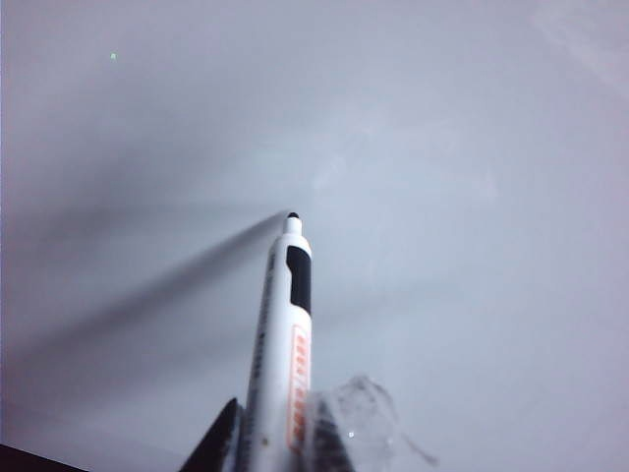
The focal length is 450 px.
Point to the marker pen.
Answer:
(280, 344)

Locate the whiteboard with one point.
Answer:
(452, 138)

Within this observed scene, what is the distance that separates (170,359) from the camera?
25.9cm

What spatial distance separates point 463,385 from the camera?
231 mm

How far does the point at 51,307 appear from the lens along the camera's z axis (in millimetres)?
252

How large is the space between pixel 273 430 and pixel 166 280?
15.2 cm

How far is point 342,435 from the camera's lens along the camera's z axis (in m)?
0.086

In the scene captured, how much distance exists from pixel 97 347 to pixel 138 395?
0.143ft

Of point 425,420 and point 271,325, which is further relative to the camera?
point 425,420

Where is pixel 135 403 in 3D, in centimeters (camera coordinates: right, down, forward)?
(-11.9, 10.9, 29.0)

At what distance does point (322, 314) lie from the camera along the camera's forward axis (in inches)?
8.65

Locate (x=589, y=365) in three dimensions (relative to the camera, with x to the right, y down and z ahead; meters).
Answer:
(0.125, 0.061, 0.209)

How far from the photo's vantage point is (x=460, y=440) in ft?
0.834

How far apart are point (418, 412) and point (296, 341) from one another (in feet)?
0.538

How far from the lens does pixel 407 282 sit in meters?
0.201

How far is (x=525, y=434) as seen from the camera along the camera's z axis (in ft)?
0.795

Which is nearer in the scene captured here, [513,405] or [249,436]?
[249,436]

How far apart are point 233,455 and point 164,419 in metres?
0.246

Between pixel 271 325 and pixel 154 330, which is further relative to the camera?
pixel 154 330
